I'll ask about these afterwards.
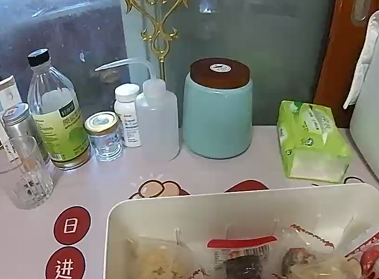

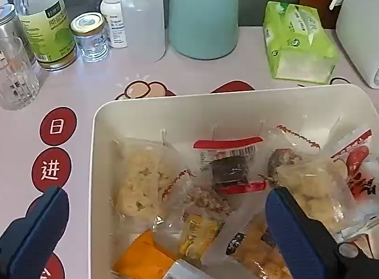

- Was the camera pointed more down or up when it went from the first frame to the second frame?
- down
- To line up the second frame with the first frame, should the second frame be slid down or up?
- down
